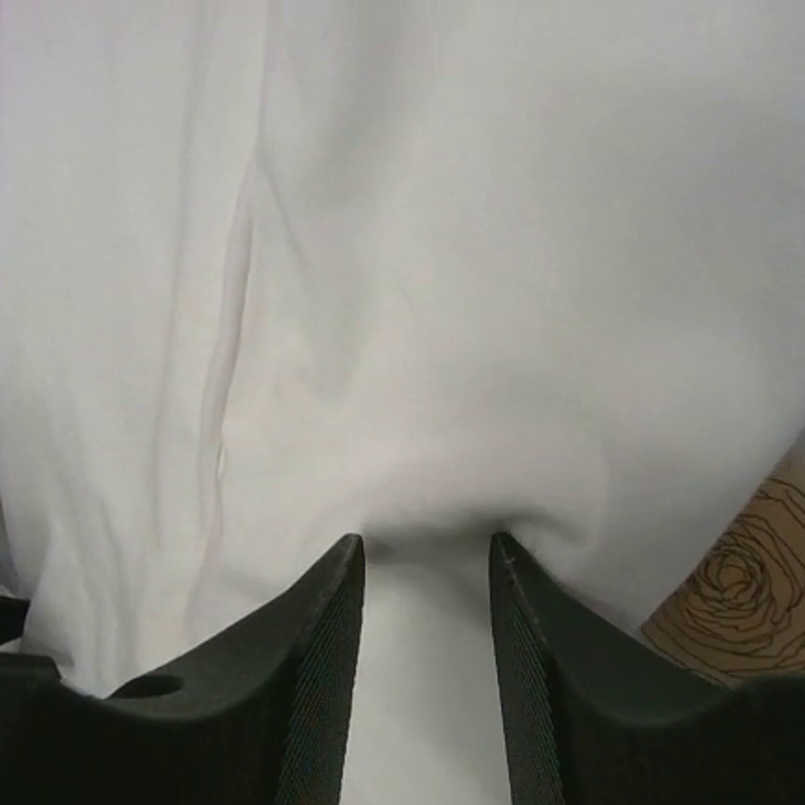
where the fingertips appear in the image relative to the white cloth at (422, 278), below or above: below
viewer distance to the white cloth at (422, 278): 145 mm
